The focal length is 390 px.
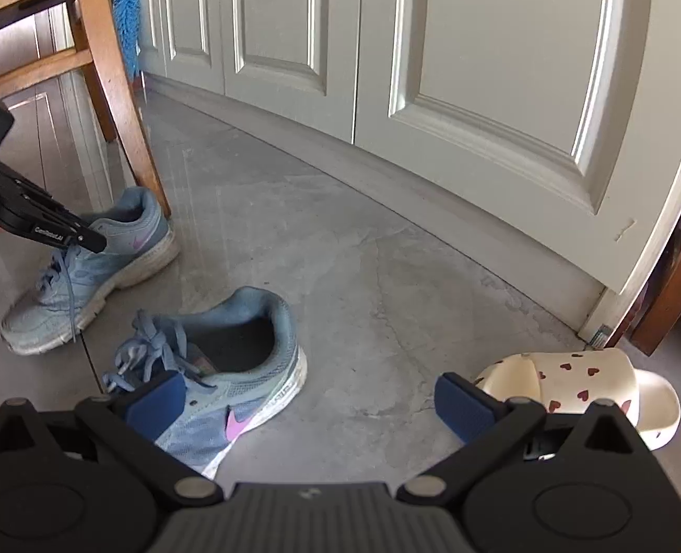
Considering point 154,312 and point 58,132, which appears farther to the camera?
point 58,132

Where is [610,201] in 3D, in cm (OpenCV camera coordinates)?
(24.6, -6.8, 28.8)

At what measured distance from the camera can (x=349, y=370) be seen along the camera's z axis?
33.4cm

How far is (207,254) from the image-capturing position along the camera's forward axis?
0.449m

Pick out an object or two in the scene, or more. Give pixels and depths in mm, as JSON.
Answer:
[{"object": "cream slipper", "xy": [579, 389], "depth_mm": 246}, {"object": "white doors", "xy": [474, 60], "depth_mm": 333}]

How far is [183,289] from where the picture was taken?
1.308 ft

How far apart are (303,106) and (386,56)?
196mm

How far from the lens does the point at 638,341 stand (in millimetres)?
364

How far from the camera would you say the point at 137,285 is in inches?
15.74

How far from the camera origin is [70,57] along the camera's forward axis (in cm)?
32.2

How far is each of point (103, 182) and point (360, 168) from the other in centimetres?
47.8

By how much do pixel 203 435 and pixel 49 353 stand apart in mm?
238

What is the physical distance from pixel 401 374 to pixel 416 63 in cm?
33.3

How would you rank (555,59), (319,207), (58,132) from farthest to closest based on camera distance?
(58,132) > (319,207) > (555,59)

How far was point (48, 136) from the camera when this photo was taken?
86.5 cm

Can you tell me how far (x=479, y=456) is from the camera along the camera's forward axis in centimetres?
6.5

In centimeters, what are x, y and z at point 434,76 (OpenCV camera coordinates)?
(10.5, -21.7, 37.8)

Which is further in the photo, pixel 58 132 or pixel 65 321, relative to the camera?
pixel 58 132
